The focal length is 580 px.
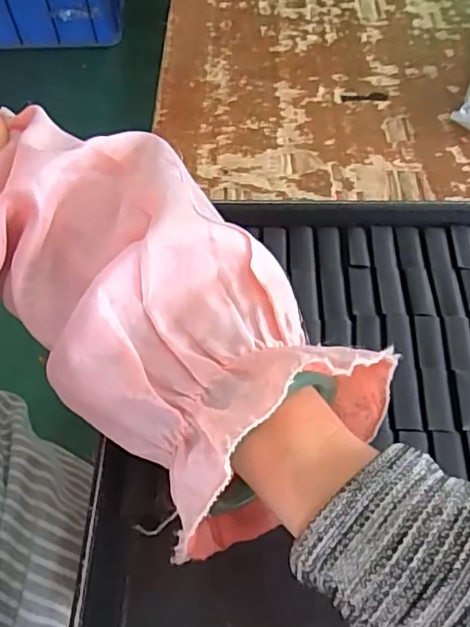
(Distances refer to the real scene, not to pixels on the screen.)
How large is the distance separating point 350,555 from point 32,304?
0.519ft

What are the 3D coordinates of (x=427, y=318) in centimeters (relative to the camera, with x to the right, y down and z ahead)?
(9.9, 0.3, 29.5)

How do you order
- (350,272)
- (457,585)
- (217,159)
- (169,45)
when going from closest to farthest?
(457,585), (350,272), (217,159), (169,45)

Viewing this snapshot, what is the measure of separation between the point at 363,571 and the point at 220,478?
0.148ft

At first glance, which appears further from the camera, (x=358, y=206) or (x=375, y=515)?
(x=358, y=206)

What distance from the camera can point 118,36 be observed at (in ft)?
6.50

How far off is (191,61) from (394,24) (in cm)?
17.7

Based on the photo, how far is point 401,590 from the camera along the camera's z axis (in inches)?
5.64

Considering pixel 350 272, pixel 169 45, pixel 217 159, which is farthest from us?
pixel 169 45

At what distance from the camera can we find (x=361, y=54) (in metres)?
0.46

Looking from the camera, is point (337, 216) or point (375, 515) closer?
point (375, 515)

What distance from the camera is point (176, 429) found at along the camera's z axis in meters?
0.20

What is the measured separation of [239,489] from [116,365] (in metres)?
0.07

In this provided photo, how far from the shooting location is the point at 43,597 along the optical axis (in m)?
0.33

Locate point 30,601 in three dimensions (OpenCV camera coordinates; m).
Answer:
(-0.116, 0.163, 0.329)

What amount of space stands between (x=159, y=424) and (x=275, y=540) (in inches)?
3.29

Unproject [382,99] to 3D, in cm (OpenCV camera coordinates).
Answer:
(11.0, -15.9, 42.8)

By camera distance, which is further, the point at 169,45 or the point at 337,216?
the point at 169,45

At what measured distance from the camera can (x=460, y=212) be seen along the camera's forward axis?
332 millimetres

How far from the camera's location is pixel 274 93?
0.43m

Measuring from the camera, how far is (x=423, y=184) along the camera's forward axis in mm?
381

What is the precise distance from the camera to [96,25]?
1.85 m

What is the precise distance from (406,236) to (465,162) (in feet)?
0.32
